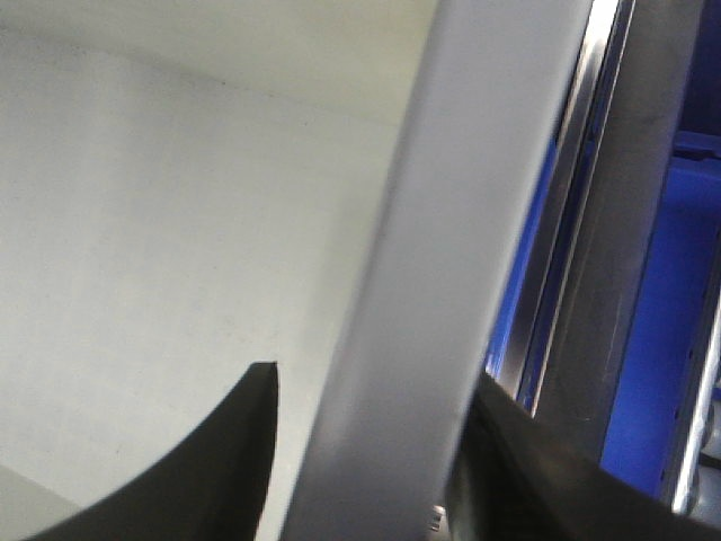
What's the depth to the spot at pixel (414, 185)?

The spot at pixel (414, 185) sits about 7.4 cm away.

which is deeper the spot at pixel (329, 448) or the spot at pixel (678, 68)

It would be the spot at pixel (678, 68).

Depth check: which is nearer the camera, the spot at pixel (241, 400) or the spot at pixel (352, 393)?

Should be the spot at pixel (352, 393).

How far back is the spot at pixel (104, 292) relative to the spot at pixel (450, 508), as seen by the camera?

The spot at pixel (104, 292) sits 21.6 cm further back.

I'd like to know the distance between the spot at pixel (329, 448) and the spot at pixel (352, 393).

Roughly 0.8 cm in a straight line.

